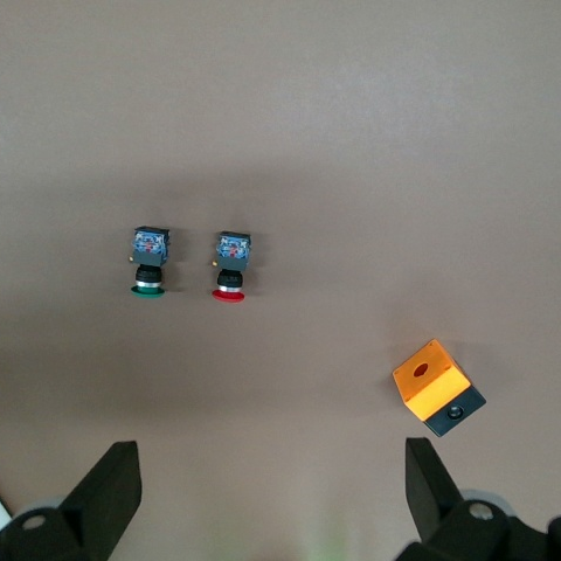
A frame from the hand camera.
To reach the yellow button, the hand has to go right.
